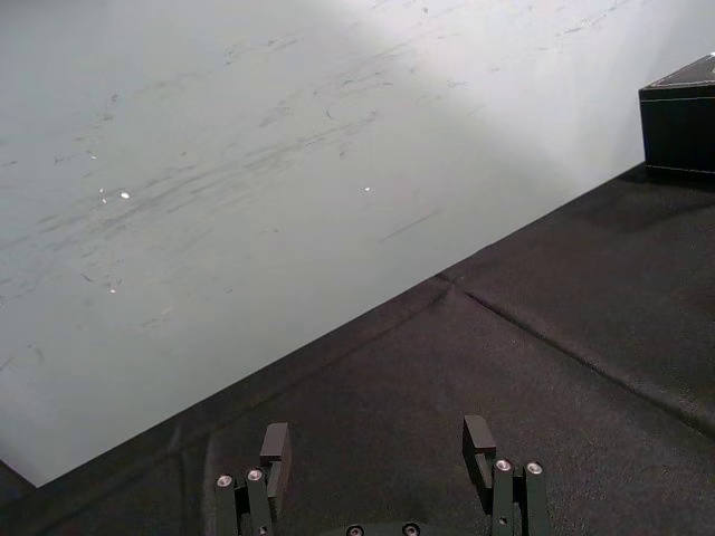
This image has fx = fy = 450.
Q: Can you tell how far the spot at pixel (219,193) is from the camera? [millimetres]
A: The depth is 594 mm.
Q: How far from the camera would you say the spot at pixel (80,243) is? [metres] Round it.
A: Approximately 0.58 m.
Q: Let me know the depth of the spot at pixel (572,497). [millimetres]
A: Somewhere near 237 mm.
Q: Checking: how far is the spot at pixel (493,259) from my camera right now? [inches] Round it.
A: About 22 in.
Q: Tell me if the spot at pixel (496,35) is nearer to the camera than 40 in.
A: Yes.
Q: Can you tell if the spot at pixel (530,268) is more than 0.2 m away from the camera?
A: Yes.
